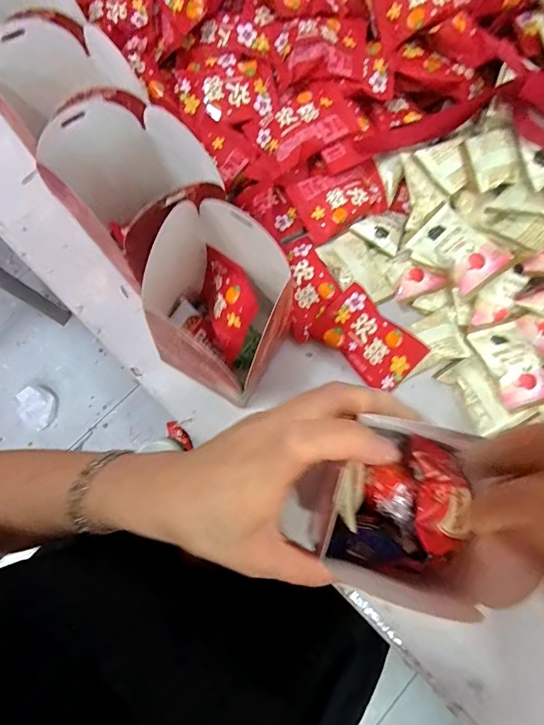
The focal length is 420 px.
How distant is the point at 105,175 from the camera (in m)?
0.291

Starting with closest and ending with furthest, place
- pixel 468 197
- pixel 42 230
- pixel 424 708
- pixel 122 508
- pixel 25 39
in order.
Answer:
pixel 122 508 < pixel 25 39 < pixel 468 197 < pixel 42 230 < pixel 424 708

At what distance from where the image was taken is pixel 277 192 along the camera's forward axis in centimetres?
35.8

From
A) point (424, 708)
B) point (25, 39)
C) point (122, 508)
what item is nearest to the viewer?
point (122, 508)

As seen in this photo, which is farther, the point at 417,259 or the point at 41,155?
the point at 417,259

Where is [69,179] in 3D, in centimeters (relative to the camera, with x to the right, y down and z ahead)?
(-13.4, -12.1, 28.0)

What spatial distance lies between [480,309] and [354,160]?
154 millimetres

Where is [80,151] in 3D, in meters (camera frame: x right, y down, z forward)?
(-0.122, -0.134, 0.270)

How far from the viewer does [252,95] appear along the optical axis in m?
0.348

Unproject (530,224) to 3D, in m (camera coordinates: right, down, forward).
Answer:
(0.183, -0.098, 0.301)

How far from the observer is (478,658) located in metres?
0.285

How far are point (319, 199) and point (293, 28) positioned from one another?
0.130 metres

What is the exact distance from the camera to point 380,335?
0.324m

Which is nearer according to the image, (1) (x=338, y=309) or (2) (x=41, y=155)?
(2) (x=41, y=155)

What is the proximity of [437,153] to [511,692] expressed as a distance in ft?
1.249

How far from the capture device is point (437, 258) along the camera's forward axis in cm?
31.5

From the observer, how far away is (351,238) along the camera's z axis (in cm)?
35.3

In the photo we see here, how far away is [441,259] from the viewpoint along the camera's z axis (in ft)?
1.026

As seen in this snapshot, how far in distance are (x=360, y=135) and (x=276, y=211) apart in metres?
0.090

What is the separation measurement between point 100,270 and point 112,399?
0.770 meters

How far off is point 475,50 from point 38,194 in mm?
371

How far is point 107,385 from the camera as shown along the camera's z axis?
3.530 feet
